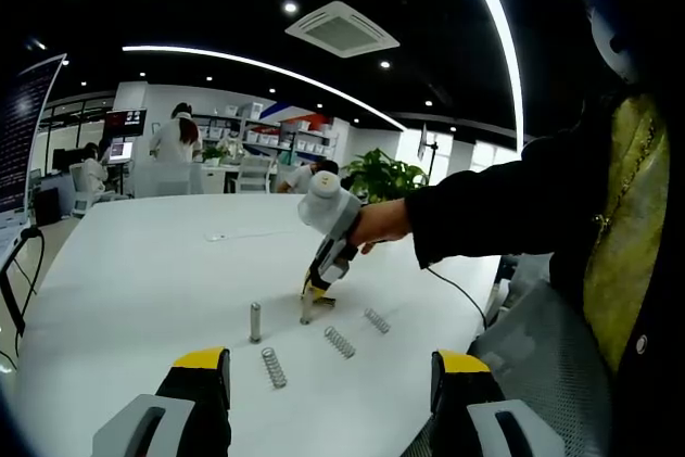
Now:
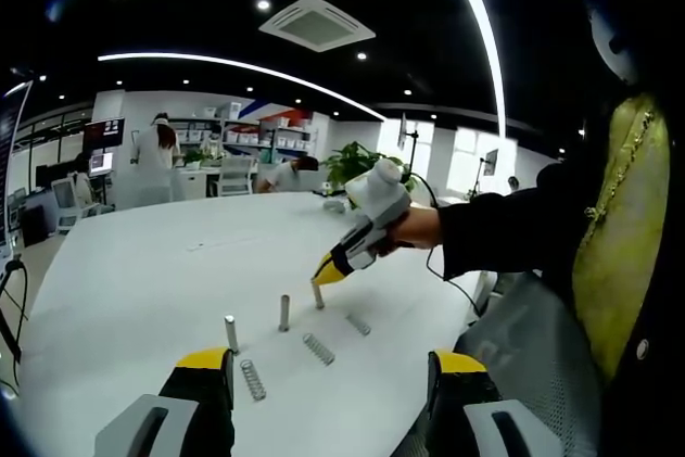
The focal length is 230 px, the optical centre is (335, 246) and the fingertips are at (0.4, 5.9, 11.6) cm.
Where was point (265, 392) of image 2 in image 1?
[286, 380]
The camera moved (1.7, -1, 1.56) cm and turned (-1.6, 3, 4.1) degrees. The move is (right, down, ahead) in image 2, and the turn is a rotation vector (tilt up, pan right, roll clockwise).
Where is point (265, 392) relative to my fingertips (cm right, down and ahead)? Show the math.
Match in image 1: (286, 380)
Lens distortion: too large to triangulate
Depth ≈ 21.2 cm
Right of the camera ≈ -7.8 cm
Down from the camera ≈ 16.3 cm
Offset = (right, down, depth) - fingertips = (-7.8, 16.3, 21.2) - (0.4, 5.9, 11.6) = (-8.2, 10.4, 9.6) cm
Between the fingers? no
